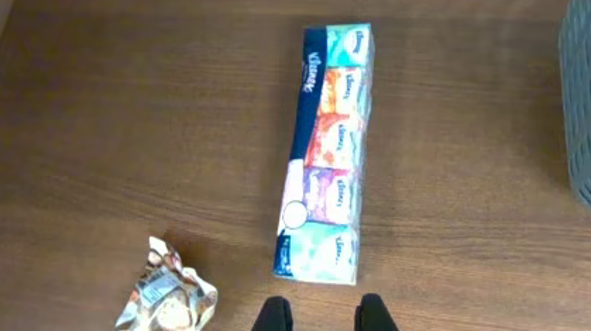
Let's figure out how wide the long colourful tissue pack is. Report lengths in mm. Tell me briefly.
71 millimeters wide.
What's the overall length of the long colourful tissue pack in mm? Tell me briefly.
I'd put the long colourful tissue pack at 266 millimeters.
Measure the crumpled foil snack packet located at (x=151, y=330) to the long colourful tissue pack located at (x=326, y=151), straight line. Report lengths in mm. Tell me briefly.
Somewhere around 243 millimeters.
